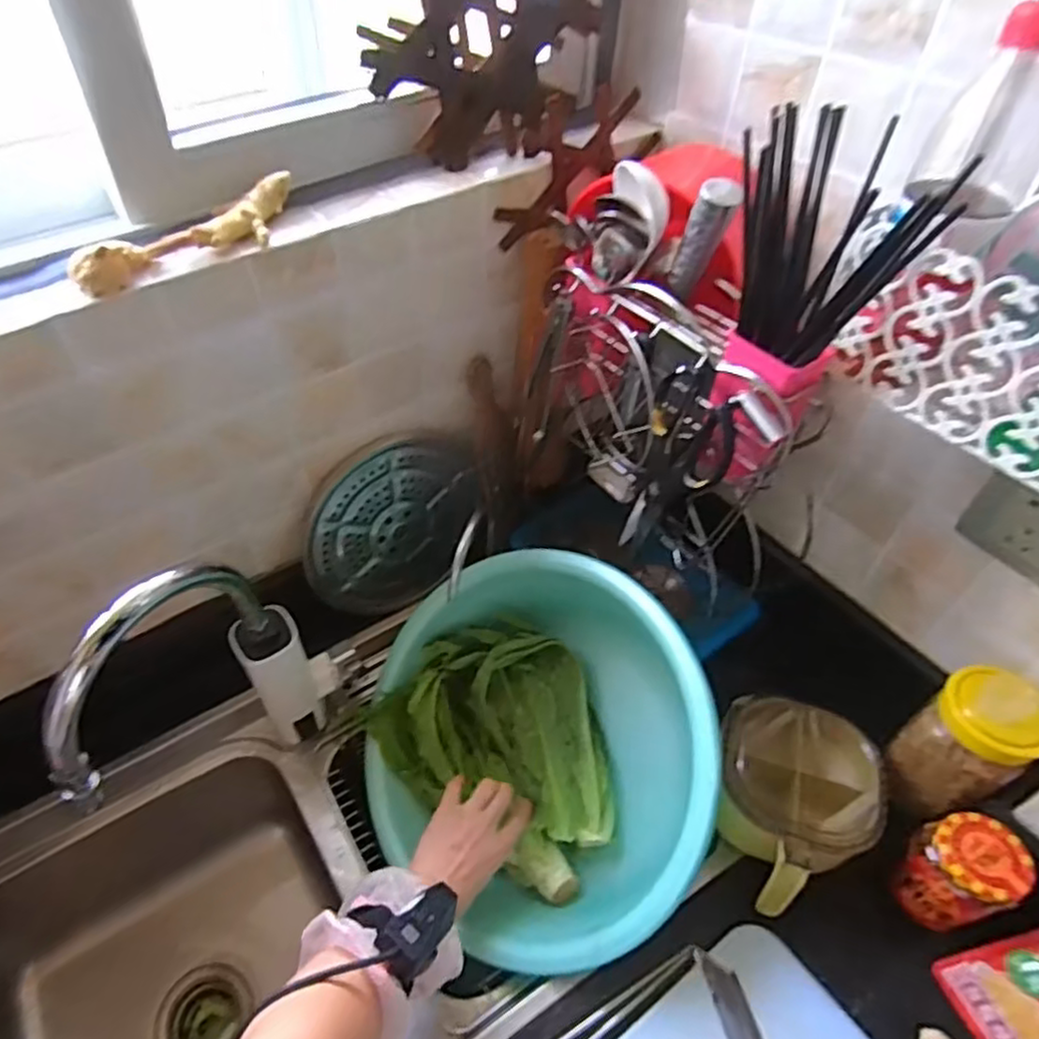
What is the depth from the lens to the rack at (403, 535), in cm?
79.8
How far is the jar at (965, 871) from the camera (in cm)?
58.7
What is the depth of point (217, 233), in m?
0.522
